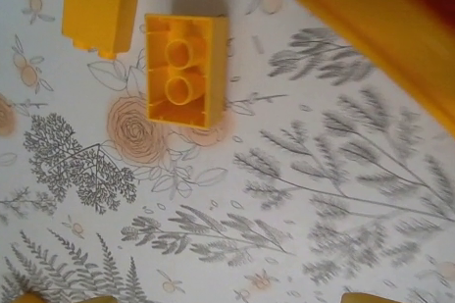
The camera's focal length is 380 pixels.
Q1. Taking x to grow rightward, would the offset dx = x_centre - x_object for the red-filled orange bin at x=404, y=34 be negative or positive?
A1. negative

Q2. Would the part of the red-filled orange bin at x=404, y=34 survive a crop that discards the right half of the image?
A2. no

